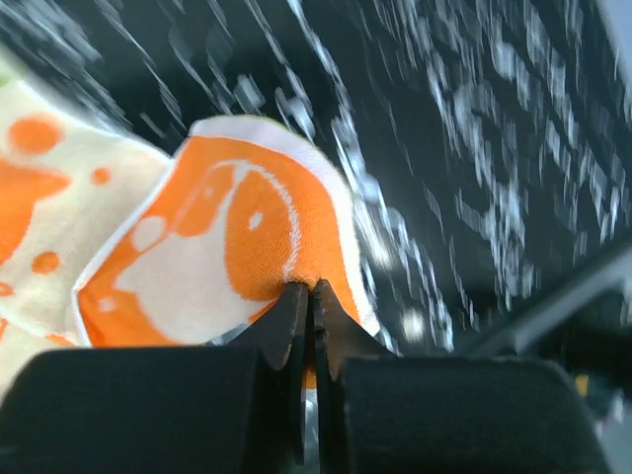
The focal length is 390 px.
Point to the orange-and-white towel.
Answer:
(232, 222)

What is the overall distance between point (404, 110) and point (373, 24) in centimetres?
8.6

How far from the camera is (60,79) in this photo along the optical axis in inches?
10.90

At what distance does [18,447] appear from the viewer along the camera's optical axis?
29 mm

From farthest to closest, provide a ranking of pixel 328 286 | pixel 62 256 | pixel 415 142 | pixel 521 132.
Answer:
pixel 521 132 → pixel 415 142 → pixel 62 256 → pixel 328 286

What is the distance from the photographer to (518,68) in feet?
1.39

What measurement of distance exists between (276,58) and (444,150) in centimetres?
18.5

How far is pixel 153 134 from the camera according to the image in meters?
0.30

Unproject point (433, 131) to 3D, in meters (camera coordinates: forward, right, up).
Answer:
(0.382, 0.115, 0.108)

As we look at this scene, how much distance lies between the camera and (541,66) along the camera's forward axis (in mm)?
434

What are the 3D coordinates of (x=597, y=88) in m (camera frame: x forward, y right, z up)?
(0.463, 0.341, 0.185)

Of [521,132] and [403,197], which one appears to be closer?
[403,197]

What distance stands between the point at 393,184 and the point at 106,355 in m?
0.35

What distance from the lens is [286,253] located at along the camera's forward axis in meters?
0.15

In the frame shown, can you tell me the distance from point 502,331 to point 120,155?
15.40 inches

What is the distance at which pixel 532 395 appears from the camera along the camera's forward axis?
0.03 meters

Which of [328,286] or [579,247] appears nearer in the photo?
[328,286]

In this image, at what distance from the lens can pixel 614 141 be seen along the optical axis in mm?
470
